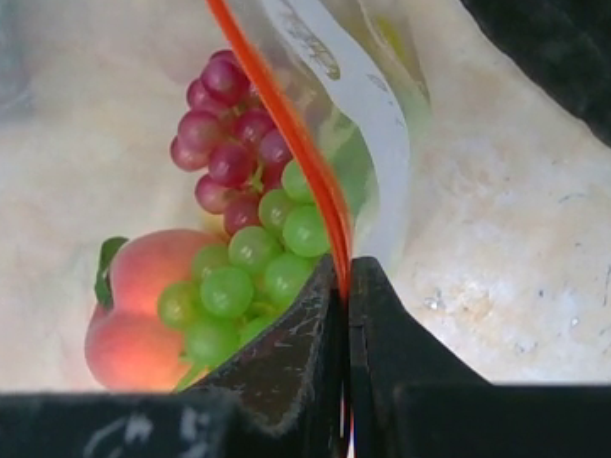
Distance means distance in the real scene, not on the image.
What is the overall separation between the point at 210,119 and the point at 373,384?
0.211m

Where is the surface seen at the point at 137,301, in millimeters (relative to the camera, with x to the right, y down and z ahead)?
(-67, 29, 279)

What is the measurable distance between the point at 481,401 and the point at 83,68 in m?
0.387

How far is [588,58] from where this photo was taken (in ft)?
0.981

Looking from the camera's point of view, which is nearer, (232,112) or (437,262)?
(232,112)

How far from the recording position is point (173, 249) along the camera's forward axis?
284 mm

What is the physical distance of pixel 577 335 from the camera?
0.378 meters

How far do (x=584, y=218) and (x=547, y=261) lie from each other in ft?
0.107

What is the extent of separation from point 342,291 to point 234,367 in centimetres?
3.5

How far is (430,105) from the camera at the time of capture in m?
0.366

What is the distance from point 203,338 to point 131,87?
0.188 m

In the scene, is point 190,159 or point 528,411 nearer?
point 528,411

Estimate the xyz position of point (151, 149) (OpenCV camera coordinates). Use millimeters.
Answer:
(-88, -46, 387)

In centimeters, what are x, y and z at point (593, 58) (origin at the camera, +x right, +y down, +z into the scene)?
(13.6, -8.1, 29.8)

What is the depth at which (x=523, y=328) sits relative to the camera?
0.380 m

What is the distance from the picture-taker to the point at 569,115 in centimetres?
36.3

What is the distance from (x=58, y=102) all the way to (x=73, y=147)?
2.7 centimetres

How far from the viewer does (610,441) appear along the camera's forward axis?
32 millimetres

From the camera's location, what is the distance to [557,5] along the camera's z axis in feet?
0.951

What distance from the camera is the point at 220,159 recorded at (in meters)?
0.267

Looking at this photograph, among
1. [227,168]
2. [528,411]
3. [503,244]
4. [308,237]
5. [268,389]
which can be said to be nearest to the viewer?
[528,411]

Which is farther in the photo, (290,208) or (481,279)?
(481,279)

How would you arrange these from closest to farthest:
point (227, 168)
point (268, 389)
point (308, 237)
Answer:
1. point (268, 389)
2. point (308, 237)
3. point (227, 168)
